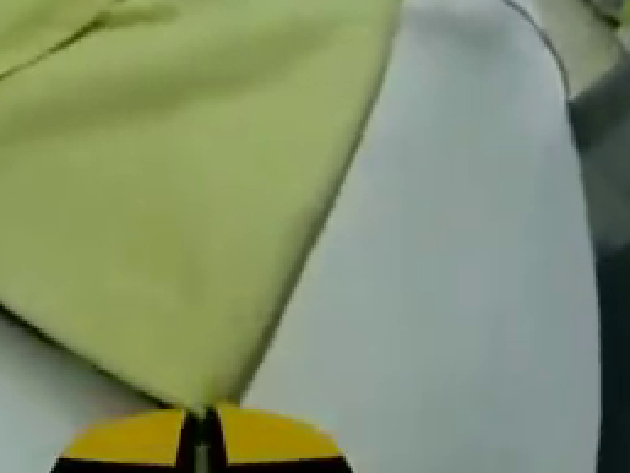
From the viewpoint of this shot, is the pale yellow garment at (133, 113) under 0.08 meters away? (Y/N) N
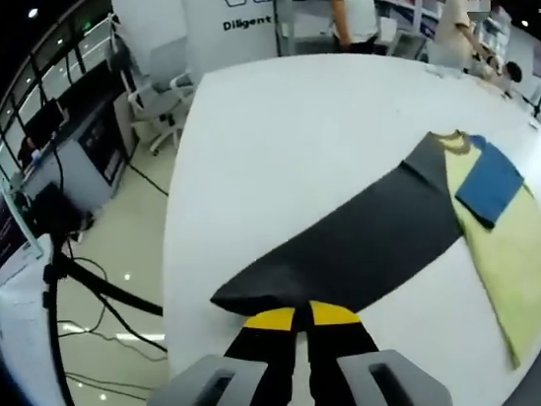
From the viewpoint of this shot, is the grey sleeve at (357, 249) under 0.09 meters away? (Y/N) N
